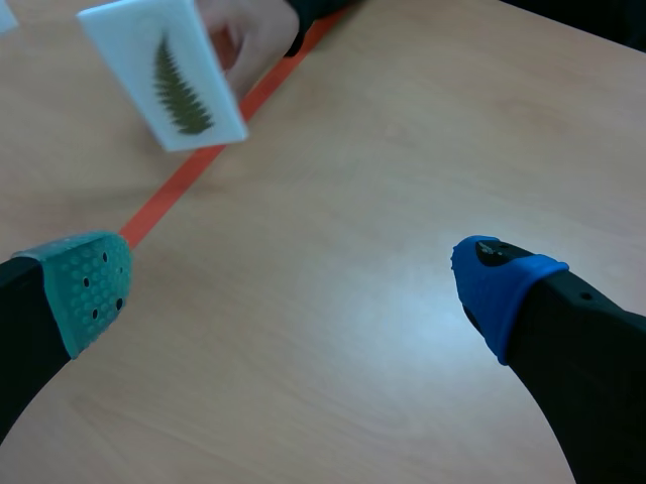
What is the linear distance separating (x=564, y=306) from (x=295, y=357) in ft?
0.782

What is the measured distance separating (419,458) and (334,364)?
84 mm

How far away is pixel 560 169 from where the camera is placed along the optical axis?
1.294ft

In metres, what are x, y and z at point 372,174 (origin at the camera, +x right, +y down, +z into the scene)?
(0.041, -0.061, 0.374)

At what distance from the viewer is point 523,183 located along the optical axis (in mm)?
383

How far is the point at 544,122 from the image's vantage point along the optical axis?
42.4cm

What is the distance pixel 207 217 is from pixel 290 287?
96 mm

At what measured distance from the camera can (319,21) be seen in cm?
47.5

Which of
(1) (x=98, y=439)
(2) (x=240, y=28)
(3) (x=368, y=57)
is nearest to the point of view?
(1) (x=98, y=439)

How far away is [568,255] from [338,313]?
0.214m

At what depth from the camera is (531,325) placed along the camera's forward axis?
0.085 m

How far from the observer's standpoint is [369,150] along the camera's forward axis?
0.387 metres

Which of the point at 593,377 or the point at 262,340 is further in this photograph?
the point at 262,340

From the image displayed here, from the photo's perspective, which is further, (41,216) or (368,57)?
(368,57)

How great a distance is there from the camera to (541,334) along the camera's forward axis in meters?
0.082

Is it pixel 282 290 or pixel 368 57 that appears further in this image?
pixel 368 57

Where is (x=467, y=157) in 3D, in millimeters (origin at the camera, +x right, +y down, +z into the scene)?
(138, -82, 393)

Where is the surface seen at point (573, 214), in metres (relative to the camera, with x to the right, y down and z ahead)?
(0.231, -0.024, 0.370)

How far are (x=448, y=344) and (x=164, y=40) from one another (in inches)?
11.10

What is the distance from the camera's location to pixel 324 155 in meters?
0.380

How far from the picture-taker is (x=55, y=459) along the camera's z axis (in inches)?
9.79

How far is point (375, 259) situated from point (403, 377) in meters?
0.096

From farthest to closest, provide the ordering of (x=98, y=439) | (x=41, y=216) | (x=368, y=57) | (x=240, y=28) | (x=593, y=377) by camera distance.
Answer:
(x=368, y=57) → (x=41, y=216) → (x=240, y=28) → (x=98, y=439) → (x=593, y=377)
